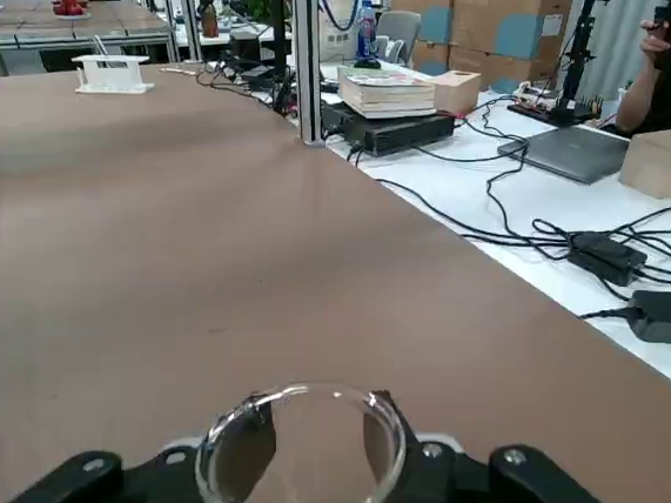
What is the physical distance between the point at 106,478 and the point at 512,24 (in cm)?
411.6

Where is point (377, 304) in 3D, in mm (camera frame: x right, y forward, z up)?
(51, 541, -63)

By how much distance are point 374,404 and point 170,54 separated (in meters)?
2.67

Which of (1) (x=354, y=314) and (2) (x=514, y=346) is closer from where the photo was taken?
(2) (x=514, y=346)

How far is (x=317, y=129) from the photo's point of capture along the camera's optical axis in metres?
1.02

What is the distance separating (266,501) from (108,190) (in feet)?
2.69

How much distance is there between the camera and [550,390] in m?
0.43

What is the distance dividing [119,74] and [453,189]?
1178 millimetres

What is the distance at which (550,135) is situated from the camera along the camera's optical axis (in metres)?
1.06

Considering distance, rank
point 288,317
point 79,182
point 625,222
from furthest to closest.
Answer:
point 79,182 → point 625,222 → point 288,317

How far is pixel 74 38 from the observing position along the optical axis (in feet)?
7.28

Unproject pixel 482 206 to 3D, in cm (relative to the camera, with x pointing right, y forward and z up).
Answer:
(25.2, 77.1, 7.8)

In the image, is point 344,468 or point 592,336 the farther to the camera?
point 592,336

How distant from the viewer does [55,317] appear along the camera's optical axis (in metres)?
0.53

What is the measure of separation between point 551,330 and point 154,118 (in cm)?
110.9

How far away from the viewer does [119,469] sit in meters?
0.10

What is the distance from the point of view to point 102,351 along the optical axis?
18.97 inches

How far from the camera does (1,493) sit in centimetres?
35.6

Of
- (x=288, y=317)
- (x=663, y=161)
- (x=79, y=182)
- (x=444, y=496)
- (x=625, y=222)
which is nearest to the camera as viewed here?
(x=444, y=496)

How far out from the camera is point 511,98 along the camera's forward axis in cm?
139.1

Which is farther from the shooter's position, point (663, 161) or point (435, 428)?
point (663, 161)

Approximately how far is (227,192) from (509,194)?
0.51m

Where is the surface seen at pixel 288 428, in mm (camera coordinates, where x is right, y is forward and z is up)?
(-13, 127, -49)
